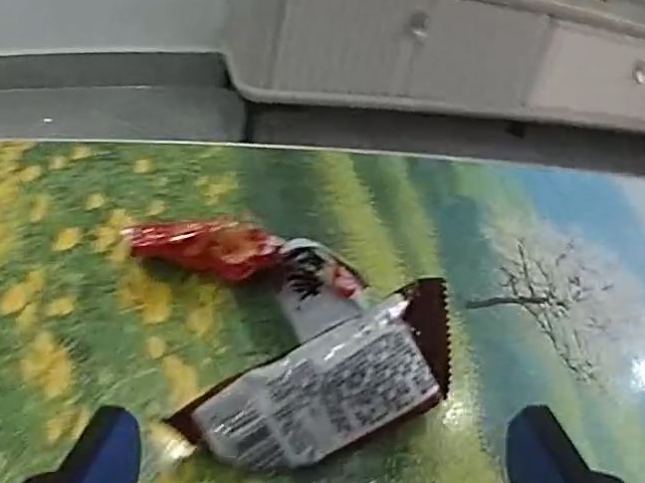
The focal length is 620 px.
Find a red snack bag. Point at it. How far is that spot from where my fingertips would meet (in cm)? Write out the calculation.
Where the fingertips would meet: pixel (324, 410), depth ≈ 13.1 cm
Red snack bag: pixel (230, 249), depth ≈ 25.4 cm
Ahead = object depth - fingertip depth = 25.4 - 13.1 = 12.3 cm
Right of the fingertips ≈ -3.9 cm
Down from the fingertips ≈ -3.5 cm
Distance = sqrt(ahead^2 + right^2 + down^2) = sqrt(12.3^2 + (-3.9)^2 + (-3.5)^2) = 13.4 cm
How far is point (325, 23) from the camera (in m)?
1.08
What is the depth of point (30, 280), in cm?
25.0
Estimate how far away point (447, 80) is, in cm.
124.0
